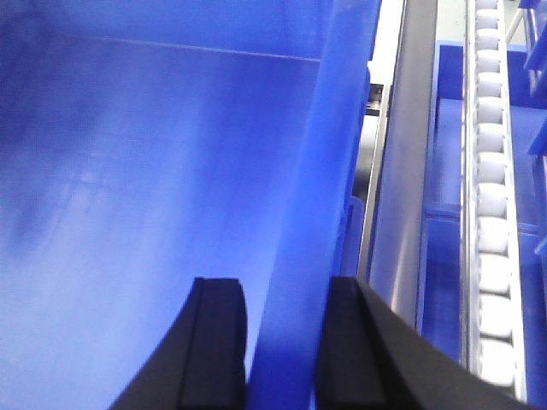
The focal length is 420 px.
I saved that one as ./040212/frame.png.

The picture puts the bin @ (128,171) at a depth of 0.313 metres.
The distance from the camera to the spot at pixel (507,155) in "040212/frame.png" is 0.400 metres.
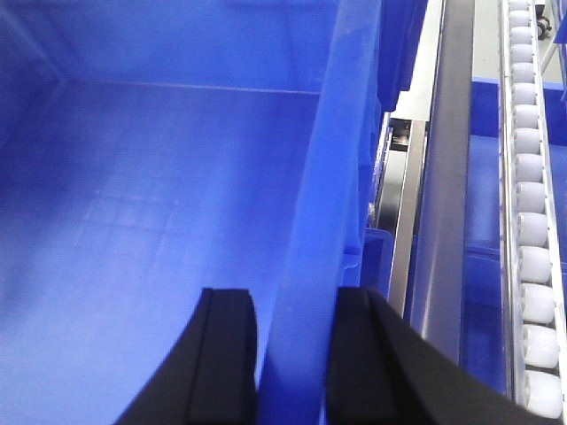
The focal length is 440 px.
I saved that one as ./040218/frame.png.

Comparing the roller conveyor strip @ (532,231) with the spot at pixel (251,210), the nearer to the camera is the spot at pixel (251,210).
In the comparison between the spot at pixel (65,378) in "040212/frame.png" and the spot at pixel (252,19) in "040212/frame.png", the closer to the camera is the spot at pixel (65,378) in "040212/frame.png".
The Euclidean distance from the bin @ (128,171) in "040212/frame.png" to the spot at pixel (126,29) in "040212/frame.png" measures 0.138 metres.
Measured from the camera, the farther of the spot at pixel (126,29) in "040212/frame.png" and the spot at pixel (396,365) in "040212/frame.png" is the spot at pixel (126,29) in "040212/frame.png".
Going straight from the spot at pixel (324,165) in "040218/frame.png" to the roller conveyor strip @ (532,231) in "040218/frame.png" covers 0.342 metres.
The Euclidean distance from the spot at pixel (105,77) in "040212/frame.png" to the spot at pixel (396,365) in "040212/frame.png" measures 0.347 metres.
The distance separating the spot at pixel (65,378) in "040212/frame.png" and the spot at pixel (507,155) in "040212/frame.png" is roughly 0.403 metres.
